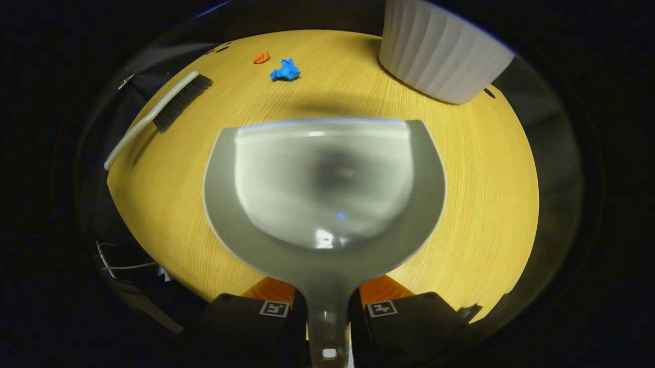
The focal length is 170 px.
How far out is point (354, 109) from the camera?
0.620 ft

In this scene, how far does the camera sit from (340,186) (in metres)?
0.16

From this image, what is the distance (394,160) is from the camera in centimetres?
16.0

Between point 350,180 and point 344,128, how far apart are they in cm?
6.0

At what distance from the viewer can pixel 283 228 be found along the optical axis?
149 millimetres

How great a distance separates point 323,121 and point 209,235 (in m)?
0.19

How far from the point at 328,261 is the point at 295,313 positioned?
65mm

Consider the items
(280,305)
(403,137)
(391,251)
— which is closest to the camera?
(280,305)

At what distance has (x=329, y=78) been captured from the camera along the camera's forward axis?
20.9cm

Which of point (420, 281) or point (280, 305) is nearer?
point (280, 305)

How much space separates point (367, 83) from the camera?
204 millimetres

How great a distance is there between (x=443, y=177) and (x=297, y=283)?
15.2 centimetres

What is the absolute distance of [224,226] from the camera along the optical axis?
0.12 metres

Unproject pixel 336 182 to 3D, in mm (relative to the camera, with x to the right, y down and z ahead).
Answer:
(8, -2, 160)

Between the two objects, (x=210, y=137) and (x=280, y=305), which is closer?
(x=280, y=305)

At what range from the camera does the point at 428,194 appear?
0.13 m

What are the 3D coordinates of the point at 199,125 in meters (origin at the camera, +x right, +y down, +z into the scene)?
(-0.205, -0.107, 0.198)

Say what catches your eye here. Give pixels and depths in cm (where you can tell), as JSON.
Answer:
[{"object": "orange scrap", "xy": [261, 57]}, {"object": "yellow desktop", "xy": [479, 178]}, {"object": "blue scrap", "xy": [285, 71], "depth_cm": 19.2}, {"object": "white ribbed garbage bin", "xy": [442, 51]}, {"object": "grey dustpan", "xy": [326, 188], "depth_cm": 15.9}, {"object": "small white broom", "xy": [167, 106]}]
